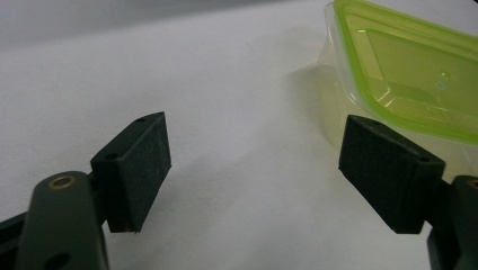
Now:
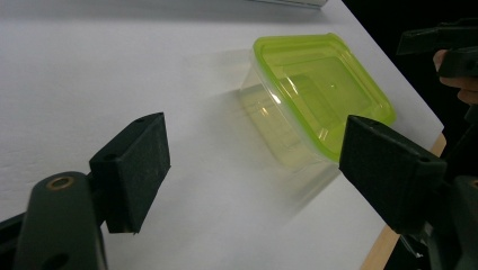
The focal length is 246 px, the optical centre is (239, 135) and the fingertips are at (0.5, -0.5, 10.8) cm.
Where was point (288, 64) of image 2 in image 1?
[376, 31]
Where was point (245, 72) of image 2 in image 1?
[321, 43]
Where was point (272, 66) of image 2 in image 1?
[353, 29]
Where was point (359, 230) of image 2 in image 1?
out of view
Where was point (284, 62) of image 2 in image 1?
[373, 27]
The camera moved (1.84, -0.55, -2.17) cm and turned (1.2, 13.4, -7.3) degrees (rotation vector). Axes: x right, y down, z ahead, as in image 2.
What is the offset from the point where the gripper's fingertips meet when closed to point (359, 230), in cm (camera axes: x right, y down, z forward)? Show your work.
Same point in image 1: out of view, so can't triangulate
Estimated depth ~ 21.3 cm
Right of the camera = (x - centre x) * depth / focal length = (359 - 239) * 21.3 / 246 = 10.4 cm
Down from the camera = (y - centre y) * depth / focal length = (230 - 135) * 21.3 / 246 = 8.2 cm
Offset = (right, down, depth) - fingertips = (10.4, 8.2, 21.3) - (0.5, -0.5, 10.8) = (9.9, 8.7, 10.5) cm
Between the fingers? no
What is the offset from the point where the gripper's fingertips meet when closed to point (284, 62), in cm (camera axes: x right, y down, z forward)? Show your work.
Same point in image 1: (373, 27)
Lens distortion: small
Corrected for the turn = (373, 27) rotated by (-1.2, -13.4, 7.3) degrees = (316, 56)
Disparity in x = 316 - 284 = 32 px
Pixels from centre = 316 - 239 = 77 px
Depth = (focal length * move right - pixels from centre * move ahead) / disparity = (246 * 1.84 - 77 * (-2.17)) / 32 = (452.64 - (-167.09)) / 32 = 619.73 / 32 = 19.4 cm
Right of the camera = (x - centre x) * depth / focal length = (284 - 239) * 19.4 / 246 = 3.5 cm
Down from the camera = (y - centre y) * depth / focal length = (62 - 135) * 19.4 / 246 = -5.8 cm
Offset = (right, down, depth) - fingertips = (3.5, -5.8, 19.4) - (0.5, -0.5, 10.8) = (3.0, -5.3, 8.6) cm
Between the fingers? no
